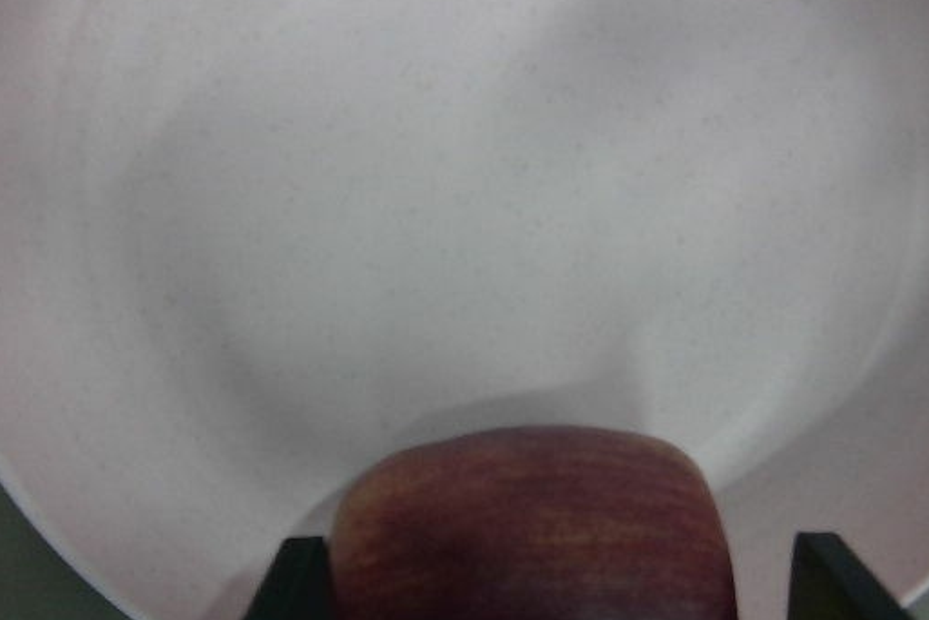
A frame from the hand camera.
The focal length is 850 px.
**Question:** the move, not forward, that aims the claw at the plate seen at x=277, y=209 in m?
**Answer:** 0.051 m left, then 0.066 m up

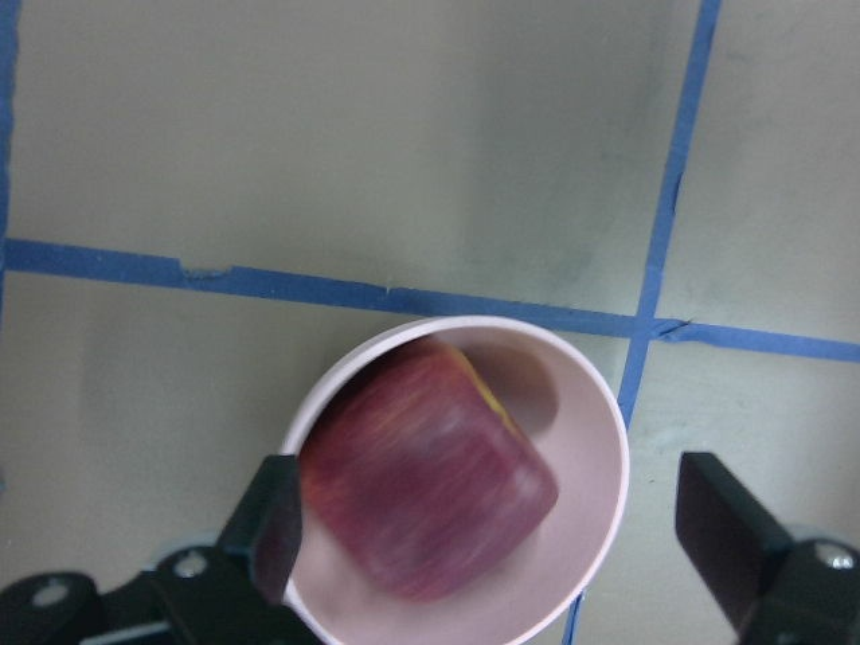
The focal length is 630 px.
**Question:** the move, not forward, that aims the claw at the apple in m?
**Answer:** 0.017 m left, then 0.020 m down

